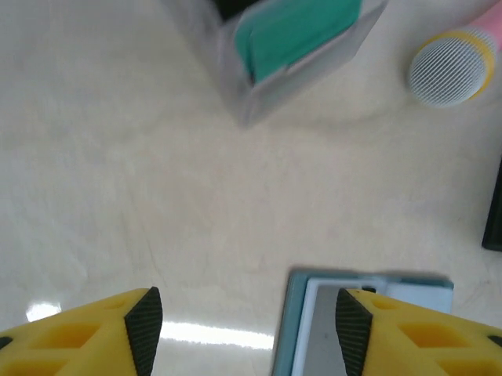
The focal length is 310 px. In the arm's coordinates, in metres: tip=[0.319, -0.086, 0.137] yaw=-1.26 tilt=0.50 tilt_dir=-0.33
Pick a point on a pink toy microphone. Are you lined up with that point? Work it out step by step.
Pink toy microphone: pixel (452, 68)
Where the gripper would land: (191, 232)
Gap right in the picture ≈ 0.168 m
Gap up in the picture ≈ 0.108 m
Picture right, in the arm's axes = (cos(yaw), sin(yaw)) = (cos(-1.26), sin(-1.26)) = (0.306, -0.952)
Picture up, in the arm's axes = (-sin(yaw), cos(yaw)) = (0.952, 0.306)
Move = gap right · picture right + gap up · picture up = 0.168 · (0.306, -0.952) + 0.108 · (0.952, 0.306) = (0.154, -0.127) m
Goal = tip + move = (0.319, -0.086) + (0.154, -0.127) = (0.473, -0.213) m
Length of the move = √(0.154² + (-0.127)²) = 0.200 m
Lined up (within 0.02 m)? 0.200 ≥ 0.02, so no
